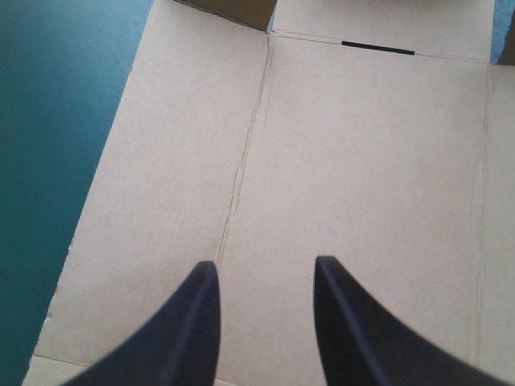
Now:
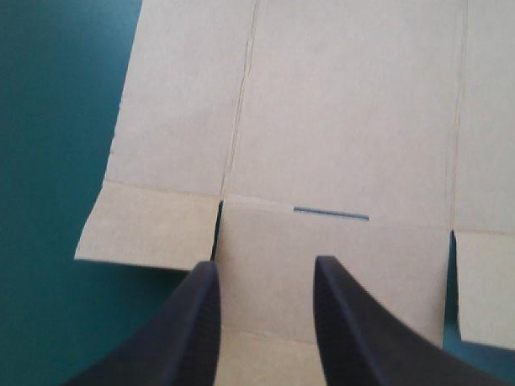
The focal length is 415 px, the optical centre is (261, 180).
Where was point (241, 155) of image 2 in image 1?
hidden
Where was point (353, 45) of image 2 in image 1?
[357, 195]
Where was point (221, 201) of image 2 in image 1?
hidden
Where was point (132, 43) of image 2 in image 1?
[95, 163]
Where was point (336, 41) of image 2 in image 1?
[337, 187]
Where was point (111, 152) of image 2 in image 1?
[49, 304]
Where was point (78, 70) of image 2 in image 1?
[23, 189]
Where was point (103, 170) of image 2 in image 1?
[35, 326]
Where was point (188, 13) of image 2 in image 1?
[168, 134]
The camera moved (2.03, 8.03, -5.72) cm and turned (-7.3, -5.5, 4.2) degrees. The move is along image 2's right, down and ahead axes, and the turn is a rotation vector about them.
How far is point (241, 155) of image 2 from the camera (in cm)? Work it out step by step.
In image 1: hidden, so can't triangulate
Estimated depth: about 35.0 cm
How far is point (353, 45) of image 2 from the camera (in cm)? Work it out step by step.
In image 1: (357, 195)
Lens distortion: small
Without the rotation = (357, 195) rotated by (7.3, 5.5, -4.2) degrees = (400, 133)
Parallax in y = 133 - 45 = 88 px
Pixels from centre = 133 - 180 = -47 px
Depth = (focal length * move down - pixels from centre * move ahead) / parallax = (415 * 8.03 - (-47) * (-5.72)) / 88 = (3332.45 - 268.84) / 88 = 3063.61 / 88 = 34.8 cm
